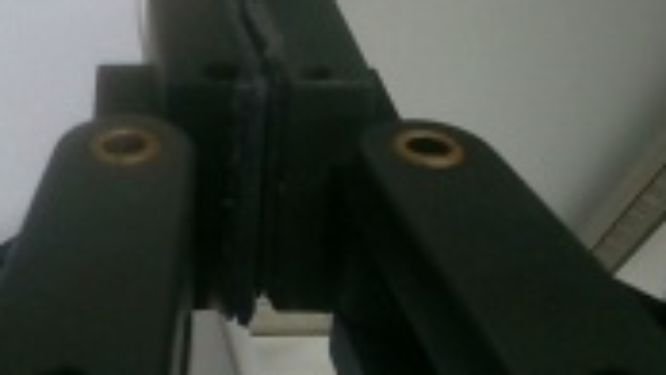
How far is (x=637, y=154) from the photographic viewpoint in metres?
0.17

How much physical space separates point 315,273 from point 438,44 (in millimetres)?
64

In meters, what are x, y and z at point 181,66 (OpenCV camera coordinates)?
(-0.017, -0.013, 0.089)

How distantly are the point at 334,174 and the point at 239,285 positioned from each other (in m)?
0.02

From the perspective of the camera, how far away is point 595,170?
173mm

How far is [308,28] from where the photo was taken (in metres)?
0.10

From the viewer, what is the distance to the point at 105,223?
0.07 meters

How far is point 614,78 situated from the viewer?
0.15m

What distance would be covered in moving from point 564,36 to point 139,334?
10.6 cm

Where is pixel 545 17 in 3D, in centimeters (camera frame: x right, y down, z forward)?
(3.3, -2.8, 14.0)

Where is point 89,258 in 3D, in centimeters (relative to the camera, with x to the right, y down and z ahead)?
(-1.9, 0.6, 6.5)

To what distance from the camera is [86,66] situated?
0.670 ft

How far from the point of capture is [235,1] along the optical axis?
0.10 meters

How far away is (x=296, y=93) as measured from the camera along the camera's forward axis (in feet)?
0.28

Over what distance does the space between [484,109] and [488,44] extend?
18mm

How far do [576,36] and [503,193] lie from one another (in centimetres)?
7.6

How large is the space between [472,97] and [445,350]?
3.72 inches

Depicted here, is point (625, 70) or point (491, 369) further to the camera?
point (625, 70)

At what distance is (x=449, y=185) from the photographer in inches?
3.08
